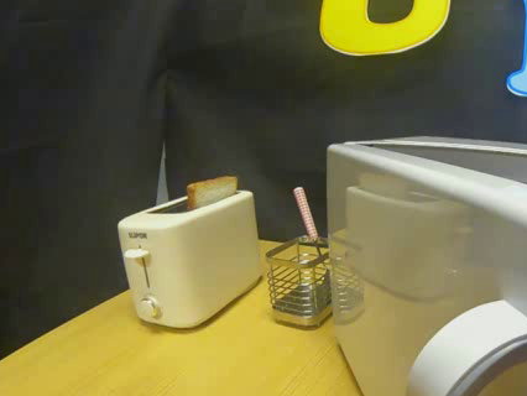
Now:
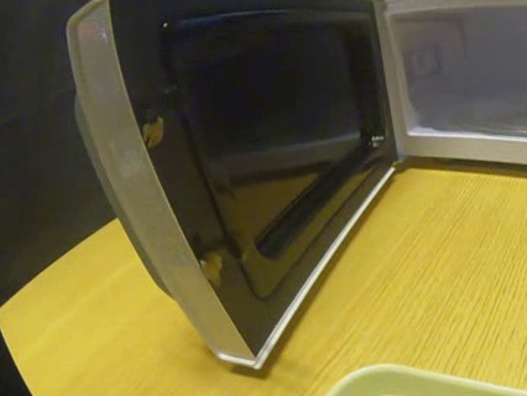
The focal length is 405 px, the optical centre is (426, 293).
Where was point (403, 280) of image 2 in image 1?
out of view
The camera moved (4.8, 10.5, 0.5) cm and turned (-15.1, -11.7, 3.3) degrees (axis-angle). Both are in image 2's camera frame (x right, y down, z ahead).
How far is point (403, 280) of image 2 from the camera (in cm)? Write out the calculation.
In image 1: out of view, so can't triangulate
Estimated depth ≈ 29.6 cm
